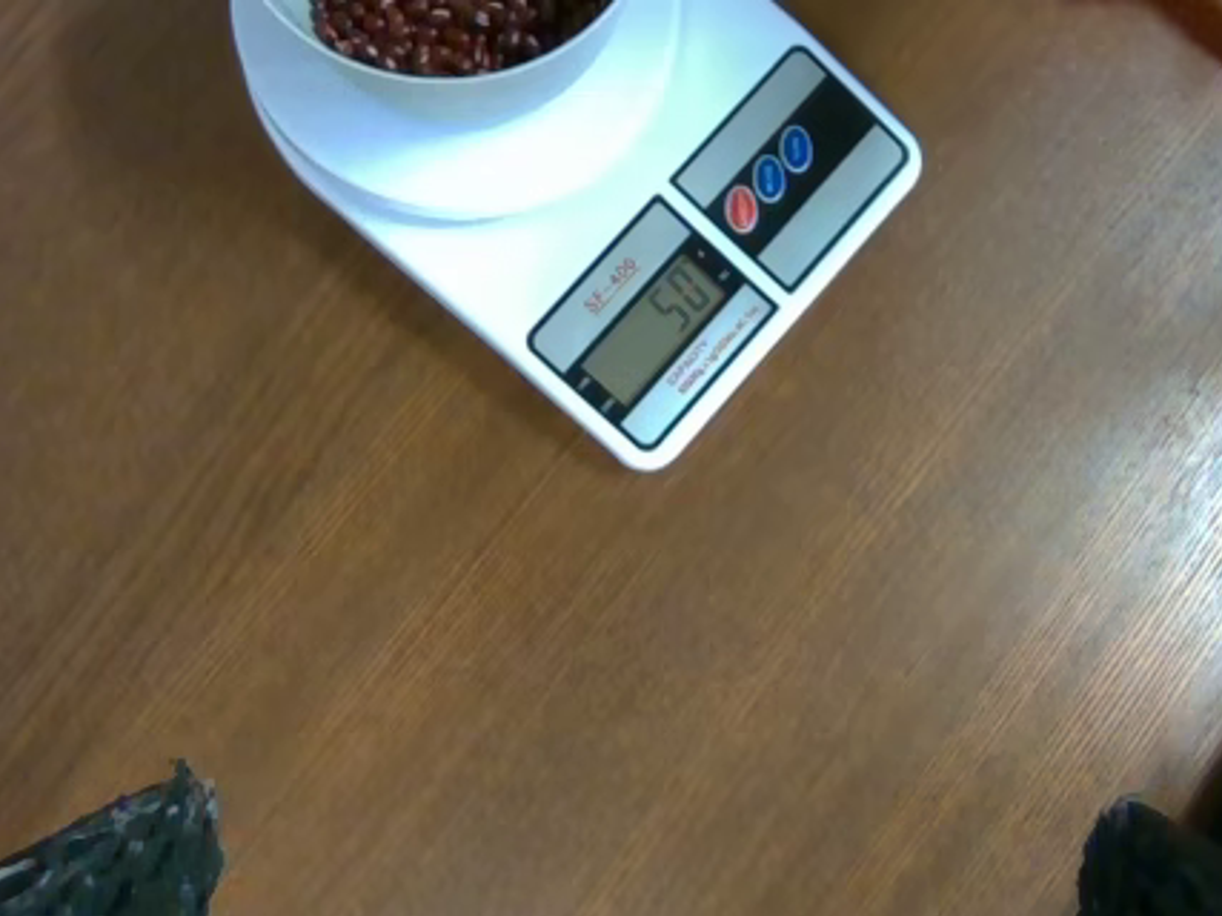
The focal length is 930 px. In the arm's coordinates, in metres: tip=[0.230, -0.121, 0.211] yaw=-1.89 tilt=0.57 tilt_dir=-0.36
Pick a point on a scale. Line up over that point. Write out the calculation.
Scale: at (628, 227)
Where the gripper would land: (644, 690)
Gap right in the picture ~ -0.007 m
Gap up in the picture ~ 0.152 m
Picture right, in the arm's axes = (cos(yaw), sin(yaw)) = (cos(-1.89), sin(-1.89)) = (-0.314, -0.949)
Picture up, in the arm's axes = (-sin(yaw), cos(yaw)) = (0.949, -0.314)
Move = gap right * picture right + gap up * picture up = -0.007 * (-0.314, -0.949) + 0.152 * (0.949, -0.314) = (0.146, -0.041) m
Goal = tip + move = (0.230, -0.121) + (0.146, -0.041) = (0.376, -0.162) m
Distance to move = sqrt(0.146**2 + (-0.041)**2) = 0.152 m
Lined up before moving (within 0.02 m)? 0.152 >= 0.02, so no
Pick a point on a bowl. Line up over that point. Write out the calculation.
Bowl: at (502, 95)
Where the gripper would land: (644, 690)
Gap right in the picture ~ -0.042 m
Gap up in the picture ~ 0.172 m
Picture right, in the arm's axes = (cos(yaw), sin(yaw)) = (cos(-1.89), sin(-1.89)) = (-0.314, -0.949)
Picture up, in the arm's axes = (-sin(yaw), cos(yaw)) = (0.949, -0.314)
Move = gap right * picture right + gap up * picture up = -0.042 * (-0.314, -0.949) + 0.172 * (0.949, -0.314) = (0.176, -0.014) m
Goal = tip + move = (0.230, -0.121) + (0.176, -0.014) = (0.406, -0.135) m
Distance to move = sqrt(0.176**2 + (-0.014)**2) = 0.177 m
Lined up before moving (within 0.02 m)? 0.177 >= 0.02, so no
